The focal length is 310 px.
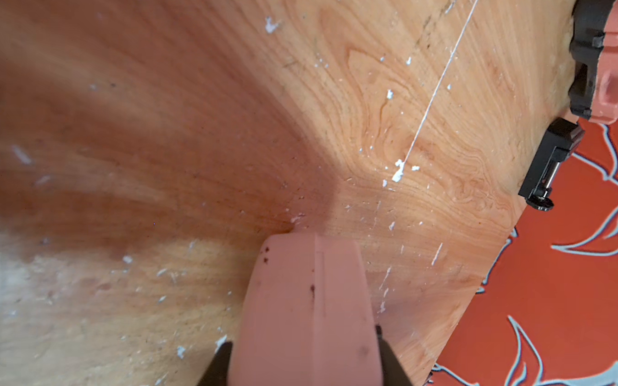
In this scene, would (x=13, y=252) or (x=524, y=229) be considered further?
(x=524, y=229)

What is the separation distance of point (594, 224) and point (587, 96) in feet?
1.088

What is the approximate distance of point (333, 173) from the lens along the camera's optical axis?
153 mm

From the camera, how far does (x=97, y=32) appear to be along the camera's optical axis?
7.0 centimetres

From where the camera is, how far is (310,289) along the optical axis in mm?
100

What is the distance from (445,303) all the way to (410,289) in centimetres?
18.4

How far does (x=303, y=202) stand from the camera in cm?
14.7

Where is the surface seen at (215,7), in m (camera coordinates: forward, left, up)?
(0.084, 0.026, 0.048)

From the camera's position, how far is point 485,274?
60.7cm

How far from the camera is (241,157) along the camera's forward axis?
0.367ft

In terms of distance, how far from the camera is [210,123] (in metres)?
0.098

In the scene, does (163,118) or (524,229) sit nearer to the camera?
(163,118)

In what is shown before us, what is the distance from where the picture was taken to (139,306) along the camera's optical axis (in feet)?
0.361

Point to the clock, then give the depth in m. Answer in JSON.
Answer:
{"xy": [307, 346], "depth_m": 0.085}

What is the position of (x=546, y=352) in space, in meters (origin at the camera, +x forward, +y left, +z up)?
(0.620, -0.464, -0.292)

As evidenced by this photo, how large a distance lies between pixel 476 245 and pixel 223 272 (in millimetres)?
422

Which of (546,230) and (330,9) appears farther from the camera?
(546,230)

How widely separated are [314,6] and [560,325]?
0.766m
